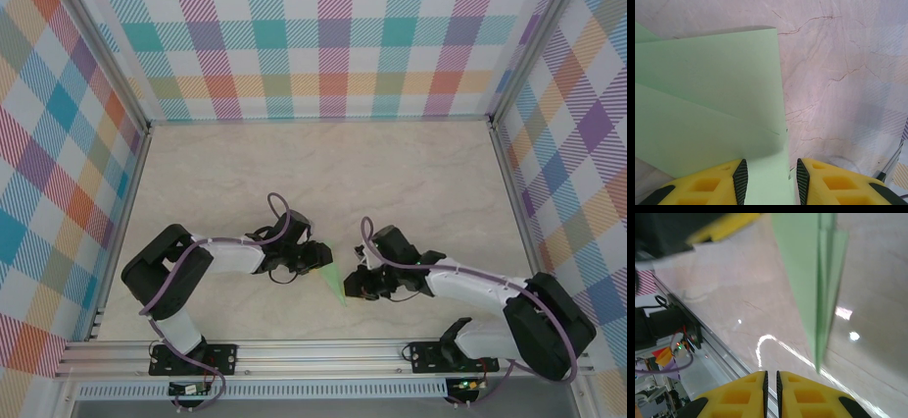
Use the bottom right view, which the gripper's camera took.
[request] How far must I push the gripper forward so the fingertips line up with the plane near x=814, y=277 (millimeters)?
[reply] 45 millimeters forward.
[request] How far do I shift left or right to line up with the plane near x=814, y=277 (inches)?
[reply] Probably 1.1 inches to the right.
